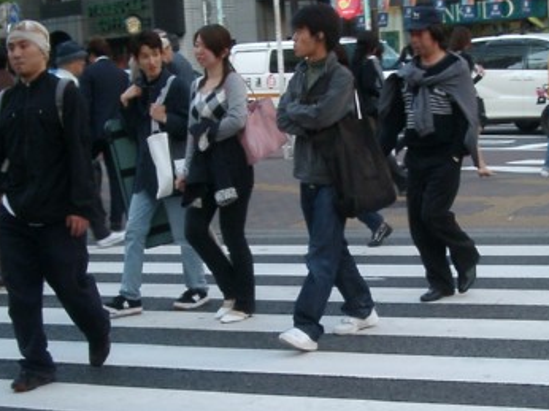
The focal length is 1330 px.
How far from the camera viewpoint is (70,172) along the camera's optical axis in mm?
6970

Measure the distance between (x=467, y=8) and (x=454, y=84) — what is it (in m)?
31.6

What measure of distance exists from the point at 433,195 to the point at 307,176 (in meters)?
1.17

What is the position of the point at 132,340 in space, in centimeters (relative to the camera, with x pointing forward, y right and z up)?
(854, -91, -87)

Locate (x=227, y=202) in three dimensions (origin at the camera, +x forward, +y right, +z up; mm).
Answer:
(8330, -292, 19)

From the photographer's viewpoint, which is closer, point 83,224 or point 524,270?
point 83,224

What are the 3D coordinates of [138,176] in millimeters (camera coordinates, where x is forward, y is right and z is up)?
(9575, -971, 203)

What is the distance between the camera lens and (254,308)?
9.14 metres

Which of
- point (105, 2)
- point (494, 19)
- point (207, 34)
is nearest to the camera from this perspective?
point (207, 34)

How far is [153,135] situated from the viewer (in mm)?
9002

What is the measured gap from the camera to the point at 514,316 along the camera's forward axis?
8381 mm

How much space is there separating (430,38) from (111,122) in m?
2.61

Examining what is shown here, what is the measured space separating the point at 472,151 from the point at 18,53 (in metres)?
3.28

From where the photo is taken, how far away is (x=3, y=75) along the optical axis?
11.5 m

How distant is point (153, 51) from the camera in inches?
368

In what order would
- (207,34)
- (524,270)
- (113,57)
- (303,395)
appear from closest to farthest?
1. (303,395)
2. (207,34)
3. (524,270)
4. (113,57)

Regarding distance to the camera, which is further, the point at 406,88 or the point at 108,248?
the point at 108,248

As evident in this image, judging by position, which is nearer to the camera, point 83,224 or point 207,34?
point 83,224

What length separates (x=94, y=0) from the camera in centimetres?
5238

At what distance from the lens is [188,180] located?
27.8 feet

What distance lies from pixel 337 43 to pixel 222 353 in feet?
6.43

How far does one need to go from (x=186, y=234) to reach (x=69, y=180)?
1.79 meters

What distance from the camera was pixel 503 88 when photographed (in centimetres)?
2548
